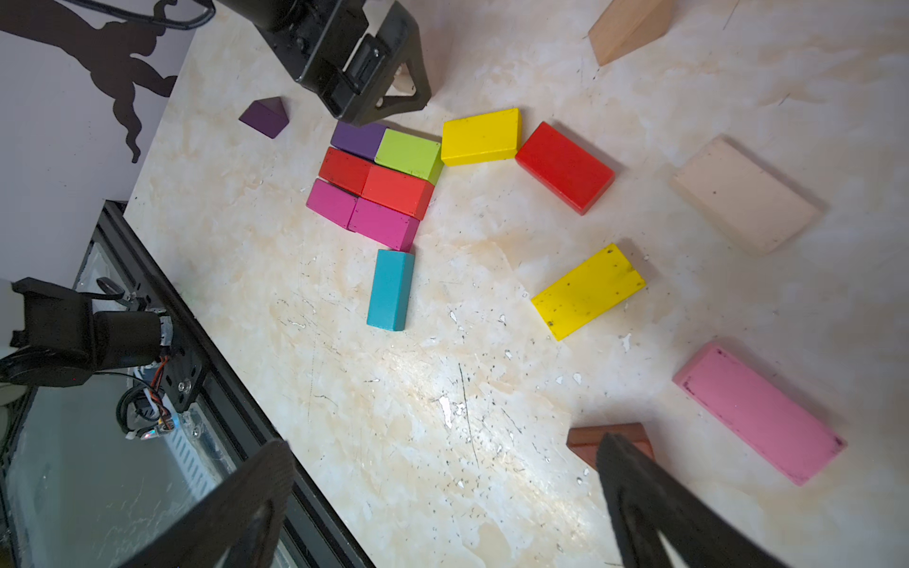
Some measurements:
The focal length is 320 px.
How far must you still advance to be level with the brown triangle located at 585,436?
roughly 6.7 centimeters
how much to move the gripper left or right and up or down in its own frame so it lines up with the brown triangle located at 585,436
8.4 centimeters to the right and 7.8 centimeters down
